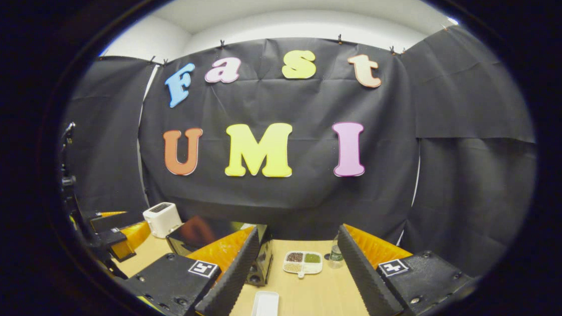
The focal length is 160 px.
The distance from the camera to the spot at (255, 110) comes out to 79.3 centimeters.
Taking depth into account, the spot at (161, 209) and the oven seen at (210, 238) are 47.5 centimeters apart.
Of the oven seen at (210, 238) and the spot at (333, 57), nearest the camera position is the oven seen at (210, 238).
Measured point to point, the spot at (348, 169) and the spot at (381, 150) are 20.8 centimeters apart.
